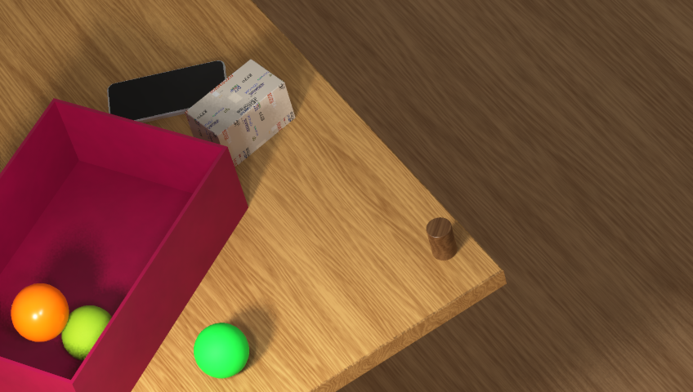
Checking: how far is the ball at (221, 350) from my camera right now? 3.1 m.
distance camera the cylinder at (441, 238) 3.2 m.
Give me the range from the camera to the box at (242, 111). 3.4 m.
